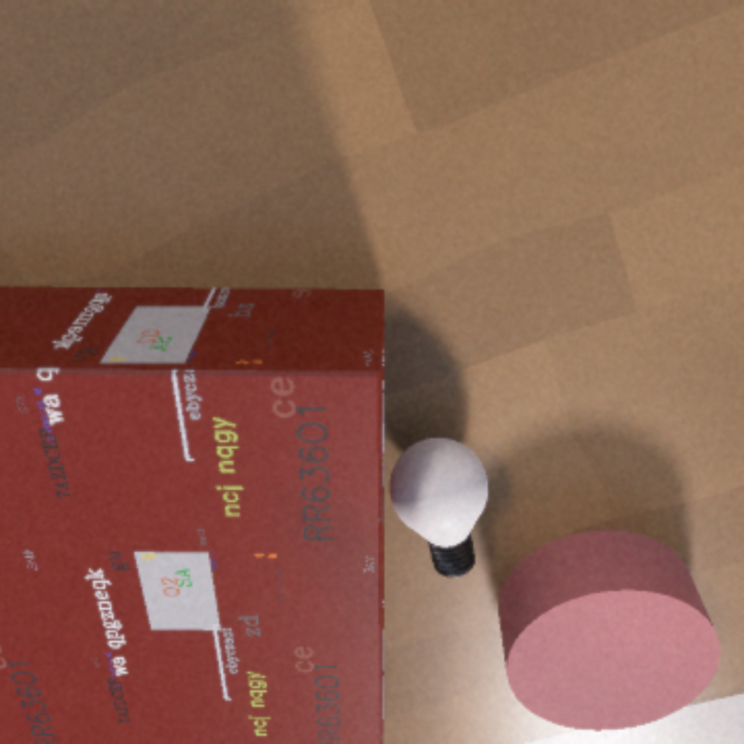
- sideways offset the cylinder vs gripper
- Estimate: 2.3 inches to the right.
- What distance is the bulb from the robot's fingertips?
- Around 3.6 inches, I'd say.
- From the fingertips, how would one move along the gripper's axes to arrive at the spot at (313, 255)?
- 0.7 inches to the left, 0.3 inches up and 4.0 inches forward, gripper frame.
